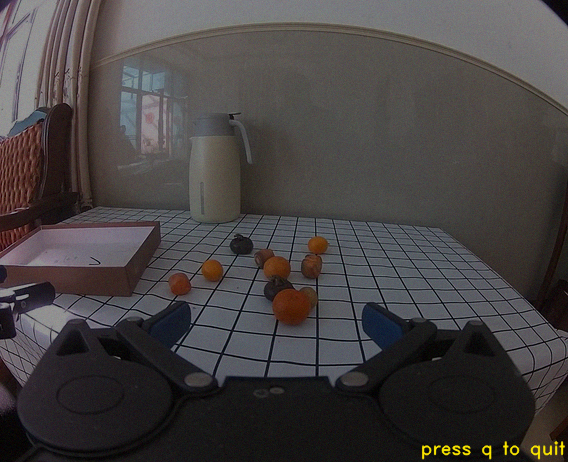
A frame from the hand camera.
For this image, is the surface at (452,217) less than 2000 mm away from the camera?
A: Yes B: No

A

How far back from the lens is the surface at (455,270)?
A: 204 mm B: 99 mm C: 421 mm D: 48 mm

C

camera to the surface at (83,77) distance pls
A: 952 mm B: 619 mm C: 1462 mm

B

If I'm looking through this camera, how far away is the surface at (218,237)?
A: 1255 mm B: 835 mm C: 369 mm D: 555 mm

D

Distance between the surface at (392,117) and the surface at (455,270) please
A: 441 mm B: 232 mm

A

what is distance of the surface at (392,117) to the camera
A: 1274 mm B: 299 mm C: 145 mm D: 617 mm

D

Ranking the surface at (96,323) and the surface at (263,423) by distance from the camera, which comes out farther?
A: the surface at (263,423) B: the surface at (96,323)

B

